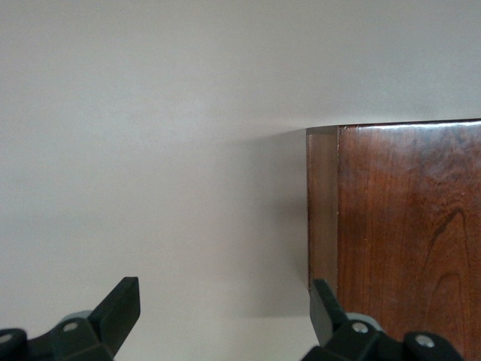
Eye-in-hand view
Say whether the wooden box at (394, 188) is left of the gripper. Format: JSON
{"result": false}

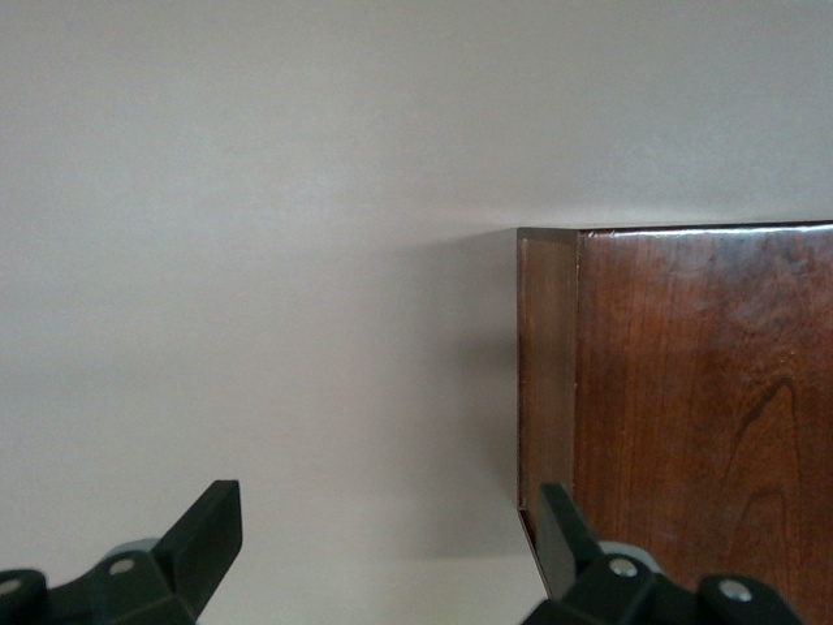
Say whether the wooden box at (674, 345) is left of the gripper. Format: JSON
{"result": false}

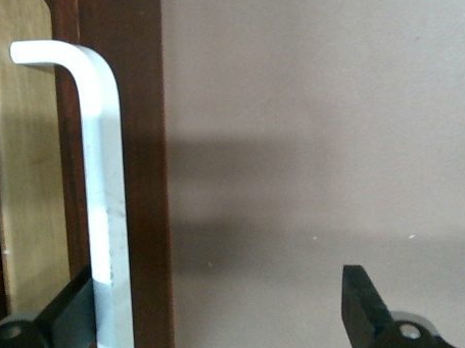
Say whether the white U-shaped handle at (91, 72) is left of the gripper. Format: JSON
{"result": true}

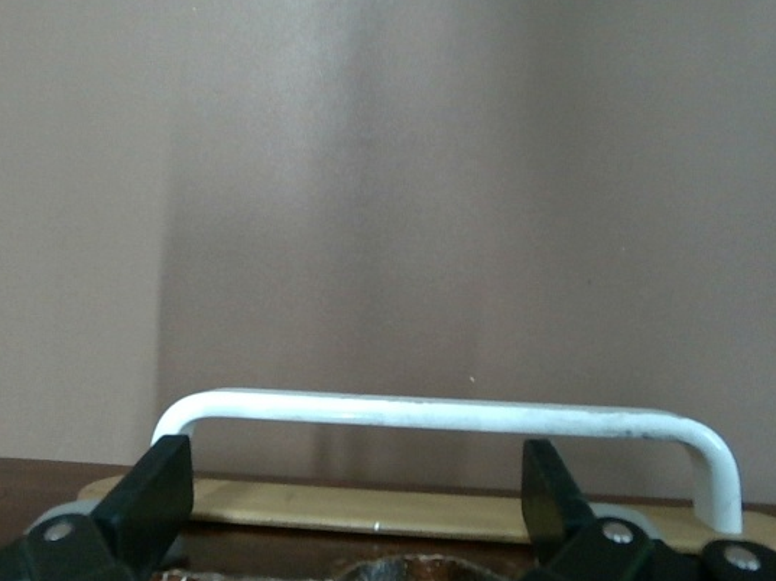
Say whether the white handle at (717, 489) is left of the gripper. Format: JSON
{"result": false}

